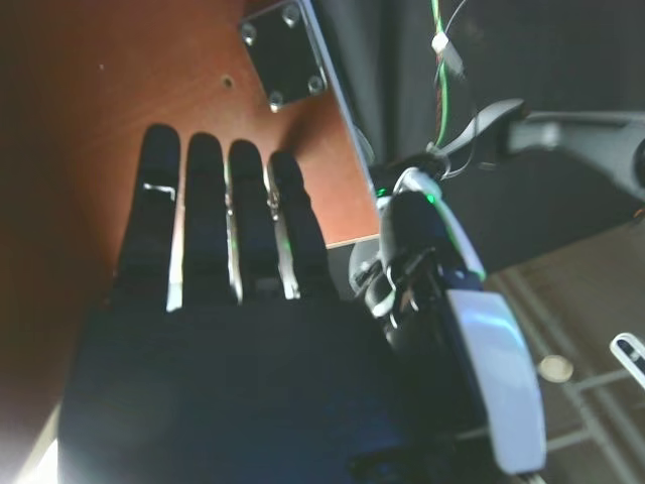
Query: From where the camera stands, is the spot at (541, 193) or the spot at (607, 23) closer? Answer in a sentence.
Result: Between the spot at (541, 193) and the spot at (607, 23), the one that comes first in depth is the spot at (607, 23).
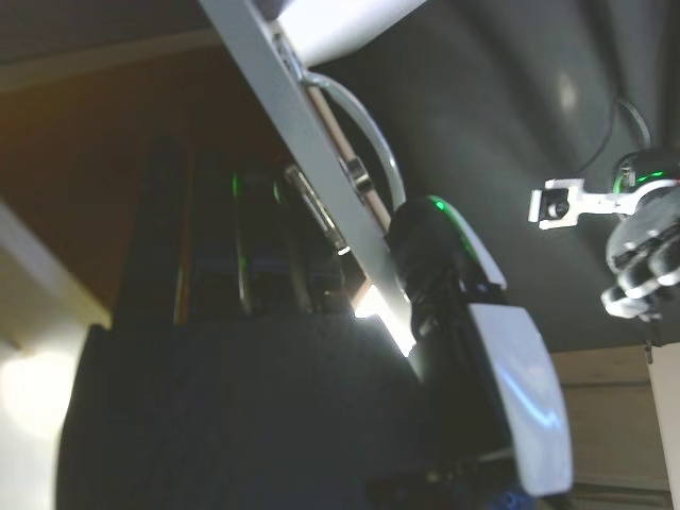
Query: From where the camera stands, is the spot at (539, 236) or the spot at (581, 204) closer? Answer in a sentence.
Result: Between the spot at (539, 236) and the spot at (581, 204), the one that comes first in depth is the spot at (581, 204).
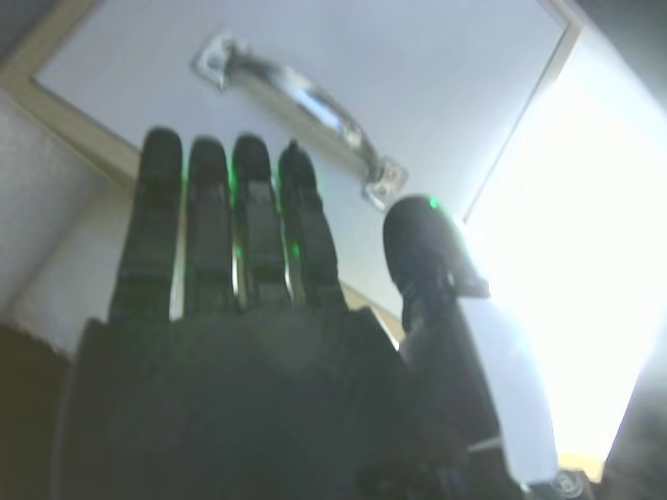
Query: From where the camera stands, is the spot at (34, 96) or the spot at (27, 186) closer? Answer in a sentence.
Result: Between the spot at (34, 96) and the spot at (27, 186), the one that comes first in depth is the spot at (34, 96).
